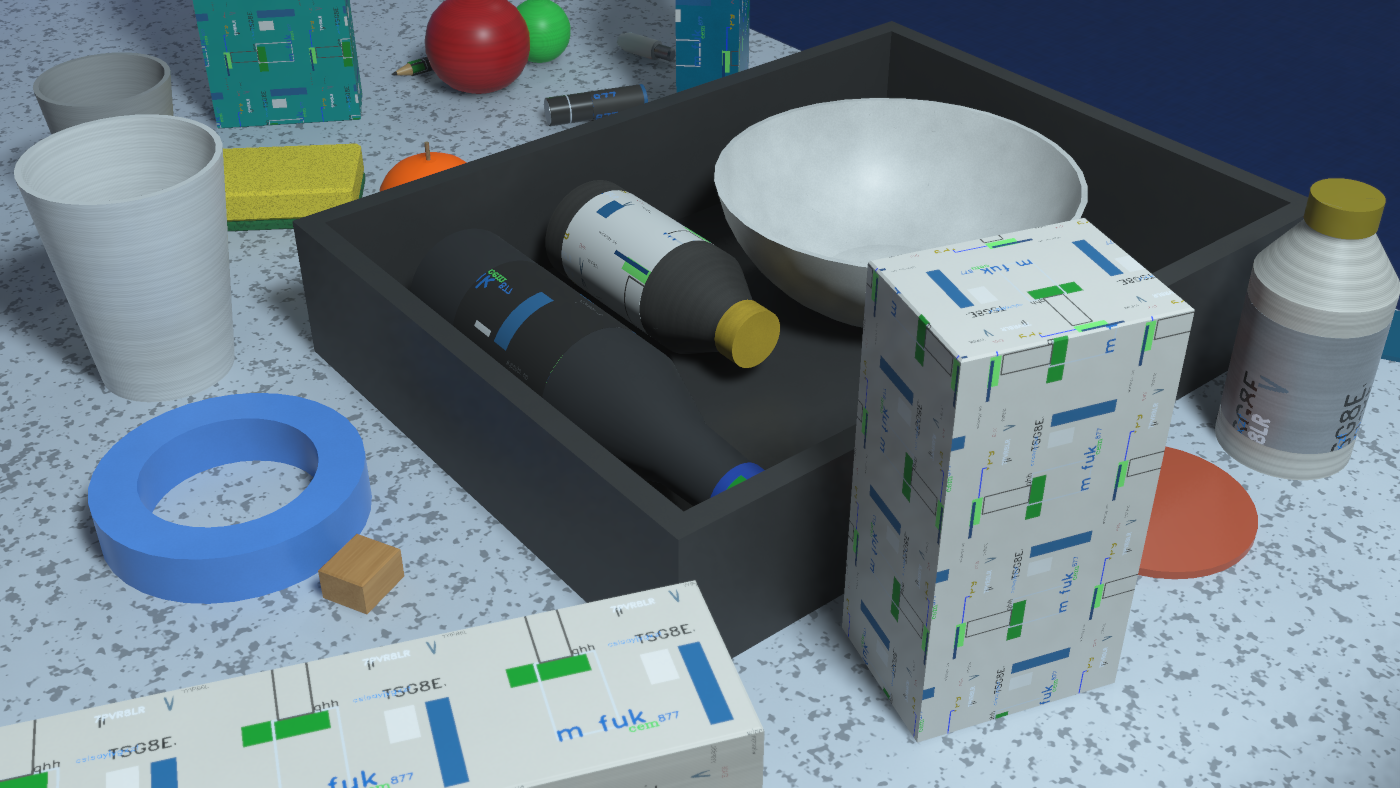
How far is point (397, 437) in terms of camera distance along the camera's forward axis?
73.3 centimetres

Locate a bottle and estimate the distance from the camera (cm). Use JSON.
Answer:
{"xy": [658, 275], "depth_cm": 75.5}

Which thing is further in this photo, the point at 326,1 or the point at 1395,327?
the point at 326,1

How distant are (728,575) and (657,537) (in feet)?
0.116

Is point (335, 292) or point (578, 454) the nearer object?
point (578, 454)

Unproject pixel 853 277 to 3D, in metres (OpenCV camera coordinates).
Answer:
(0.072, -0.055, 0.732)

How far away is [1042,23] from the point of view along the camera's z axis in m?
2.725

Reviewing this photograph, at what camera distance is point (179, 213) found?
0.699 meters

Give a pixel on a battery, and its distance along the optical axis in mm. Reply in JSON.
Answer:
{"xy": [592, 104], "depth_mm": 1000}

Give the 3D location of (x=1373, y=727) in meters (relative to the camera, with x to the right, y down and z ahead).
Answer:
(0.252, 0.125, 0.585)

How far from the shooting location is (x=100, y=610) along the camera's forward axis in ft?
2.090

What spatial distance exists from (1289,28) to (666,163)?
2166 millimetres

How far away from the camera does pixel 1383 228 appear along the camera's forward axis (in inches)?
83.85

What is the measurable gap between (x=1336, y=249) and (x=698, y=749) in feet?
1.450

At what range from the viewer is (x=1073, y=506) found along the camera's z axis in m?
0.536

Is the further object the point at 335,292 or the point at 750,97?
the point at 750,97

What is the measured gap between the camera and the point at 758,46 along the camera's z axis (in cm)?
111.1

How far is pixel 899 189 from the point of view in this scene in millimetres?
880

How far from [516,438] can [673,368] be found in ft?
0.286
